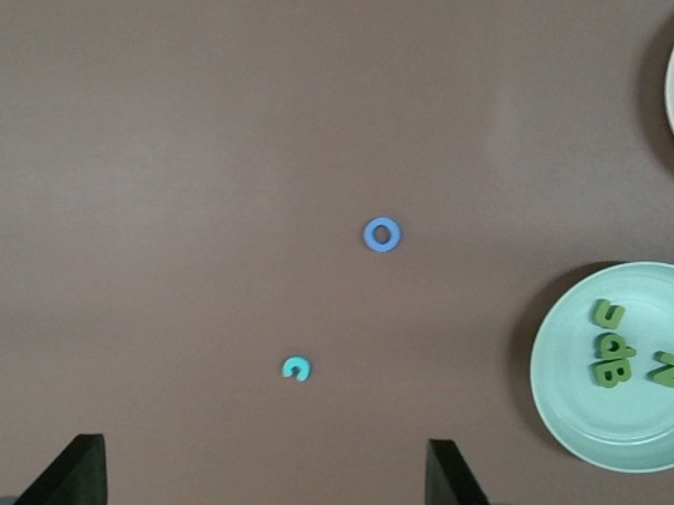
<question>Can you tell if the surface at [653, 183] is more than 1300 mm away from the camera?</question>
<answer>Nope.</answer>
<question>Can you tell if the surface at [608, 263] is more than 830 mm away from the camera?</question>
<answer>Nope.</answer>
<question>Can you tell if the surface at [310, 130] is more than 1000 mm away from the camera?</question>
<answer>Nope.</answer>
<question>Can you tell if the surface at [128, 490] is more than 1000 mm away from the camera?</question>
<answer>Nope.</answer>
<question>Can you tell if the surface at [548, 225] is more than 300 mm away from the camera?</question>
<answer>Yep.</answer>
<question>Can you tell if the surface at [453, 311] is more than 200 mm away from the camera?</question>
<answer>Yep.</answer>
